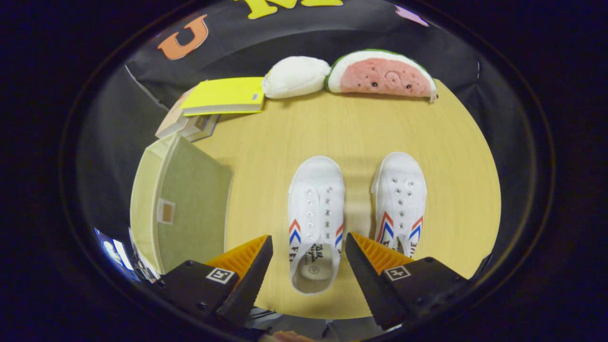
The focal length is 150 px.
Prompt: In this picture, how far from the camera is the bench @ [361, 128]? Reply in plain English.
Response: About 285 mm.

Prompt: Would you say the spot at [362, 145] or the spot at [278, 272] is farther from the camera? Reply in plain English.
Response: The spot at [362, 145], by depth.

Prompt: Please identify which of the spot at [284, 261] and the spot at [335, 138] is nearest the camera. Reply in plain English.
Response: The spot at [284, 261], by the look of it.

